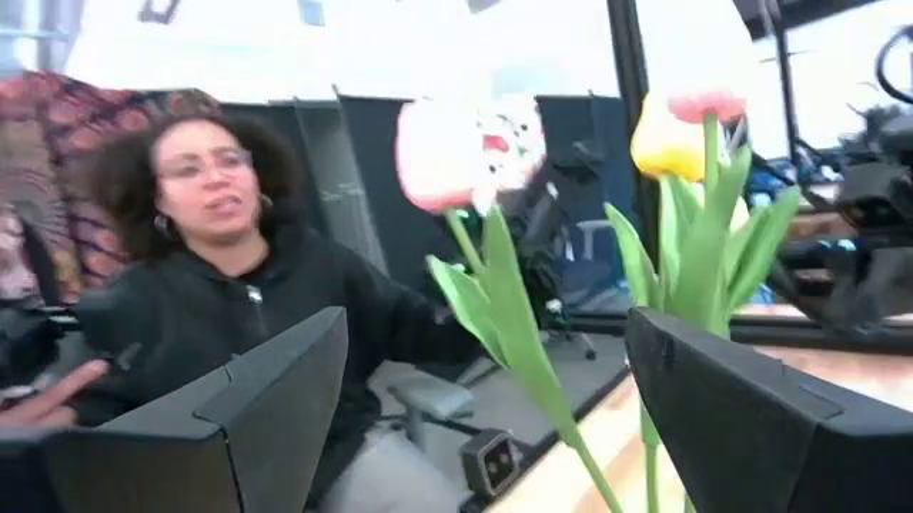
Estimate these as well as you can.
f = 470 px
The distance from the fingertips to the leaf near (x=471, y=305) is 10.4 cm.
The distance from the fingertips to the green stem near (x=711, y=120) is 10.8 cm.
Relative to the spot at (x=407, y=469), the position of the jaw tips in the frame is higher.
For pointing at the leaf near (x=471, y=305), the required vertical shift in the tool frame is down.
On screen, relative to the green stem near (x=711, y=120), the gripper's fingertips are lower.
